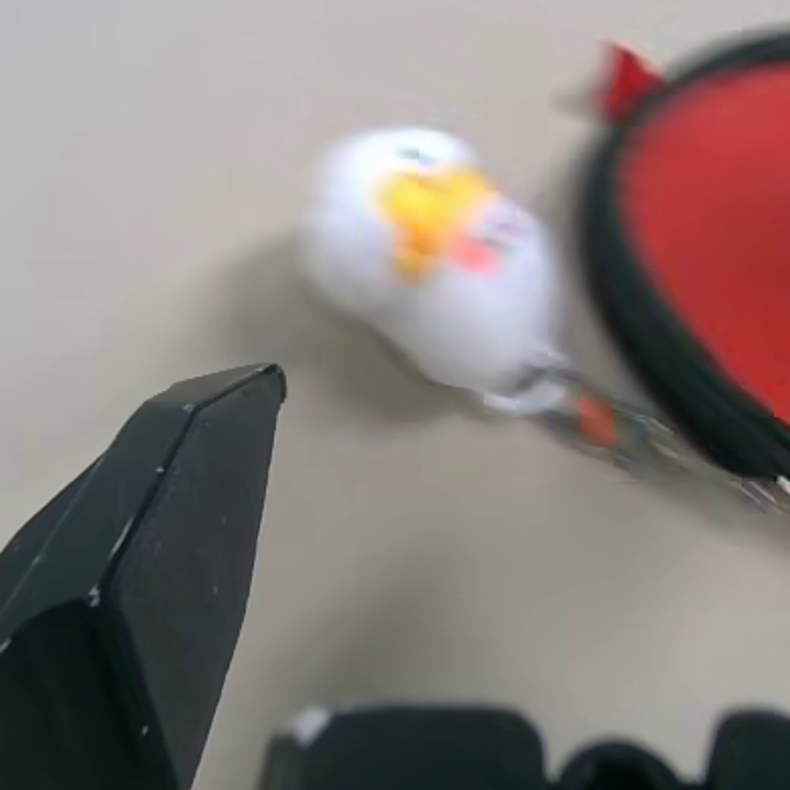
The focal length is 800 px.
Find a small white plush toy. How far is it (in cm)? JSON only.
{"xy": [418, 248], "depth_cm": 16.9}
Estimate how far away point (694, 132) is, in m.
0.237
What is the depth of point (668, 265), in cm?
20.7
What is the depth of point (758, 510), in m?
0.180
